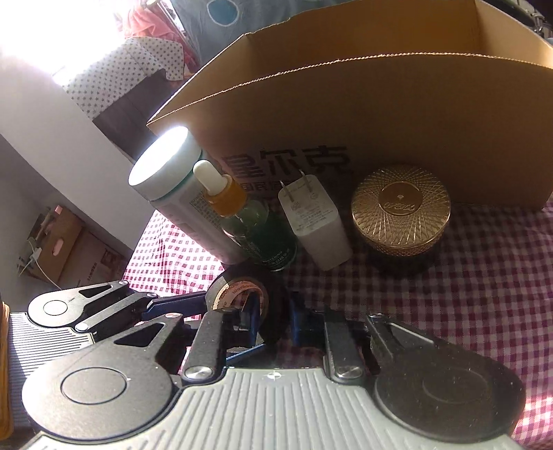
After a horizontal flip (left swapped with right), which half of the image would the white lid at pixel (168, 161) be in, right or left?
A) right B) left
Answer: A) right
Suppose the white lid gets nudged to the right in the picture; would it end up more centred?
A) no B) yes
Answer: B) yes
